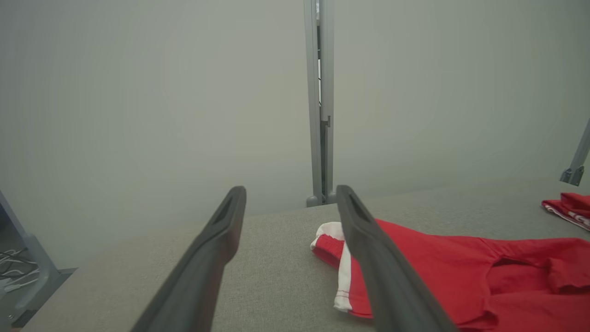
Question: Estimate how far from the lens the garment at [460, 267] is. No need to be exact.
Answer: Depth: 25 centimetres.

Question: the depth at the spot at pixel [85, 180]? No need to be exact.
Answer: About 66 centimetres from the camera.

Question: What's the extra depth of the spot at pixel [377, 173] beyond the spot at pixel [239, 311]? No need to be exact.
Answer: About 52 centimetres.

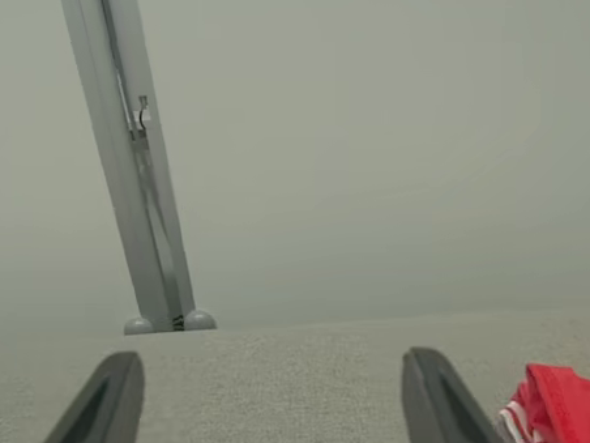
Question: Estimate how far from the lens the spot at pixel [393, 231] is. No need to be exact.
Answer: Depth: 74 centimetres.

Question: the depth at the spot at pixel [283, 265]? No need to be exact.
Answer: About 77 centimetres from the camera.

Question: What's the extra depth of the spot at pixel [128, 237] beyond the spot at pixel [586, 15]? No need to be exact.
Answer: About 12 centimetres.

